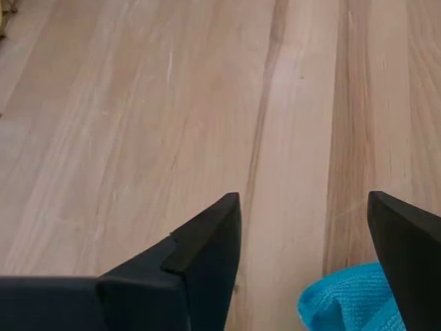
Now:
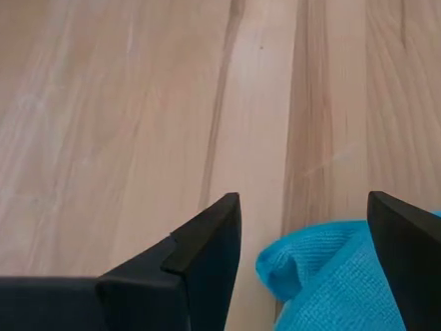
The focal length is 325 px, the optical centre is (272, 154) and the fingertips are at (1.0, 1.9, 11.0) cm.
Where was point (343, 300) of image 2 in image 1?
out of view
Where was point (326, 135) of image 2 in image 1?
[369, 169]
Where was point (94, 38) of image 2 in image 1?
[136, 64]
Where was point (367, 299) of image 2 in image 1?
out of view
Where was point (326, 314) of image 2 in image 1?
out of view
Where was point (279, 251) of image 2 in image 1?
[323, 292]
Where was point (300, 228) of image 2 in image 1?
[343, 268]
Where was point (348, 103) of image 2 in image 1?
[392, 135]
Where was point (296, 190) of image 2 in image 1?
[339, 226]
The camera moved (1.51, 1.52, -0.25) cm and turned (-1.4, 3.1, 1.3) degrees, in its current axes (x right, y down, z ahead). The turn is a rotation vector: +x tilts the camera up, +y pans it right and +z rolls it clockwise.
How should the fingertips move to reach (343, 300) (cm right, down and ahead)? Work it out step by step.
In image 1: out of view, so can't triangulate
Depth by eye ≈ 16.2 cm
Right of the camera = (x − centre x) × depth ÷ focal length = (343 − 272) × 16.2 ÷ 325 = 3.5 cm
Down from the camera = (y − centre y) × depth ÷ focal length = (300 − 154) × 16.2 ÷ 325 = 7.3 cm
From the fingertips = (right, down, depth) − fingertips = (3.5, 7.3, 16.2) − (1.0, 1.9, 11.0) = (2.5, 5.4, 5.2) cm
If I closed now, would that point be between the fingertips? no
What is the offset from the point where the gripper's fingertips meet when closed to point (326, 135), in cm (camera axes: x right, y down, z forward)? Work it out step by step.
In image 1: (369, 169)
Lens distortion: small
Without the rotation = (369, 169) rotated by (1.4, -3.1, -1.3) degrees = (350, 159)
Parallax in x = 350 − 326 = 24 px
Pixels from centre = 350 − 272 = 78 px
Depth = (focal length × move right − pixels from centre × move ahead) ÷ parallax = (325 × 1.51 − 78 × (-0.25)) ÷ 24 = (490.75 − (-19.5)) ÷ 24 = 510.25 ÷ 24 = 21.3 cm
Right of the camera = (x − centre x) × depth ÷ focal length = (326 − 272) × 21.3 ÷ 325 = 3.5 cm
Down from the camera = (y − centre y) × depth ÷ focal length = (135 − 154) × 21.3 ÷ 325 = -1.2 cm
From the fingertips = (right, down, depth) − fingertips = (3.5, -1.2, 21.3) − (1.0, 1.9, 11.0) = (2.5, -3.1, 10.3) cm
If I closed now, would that point be between the fingertips? no
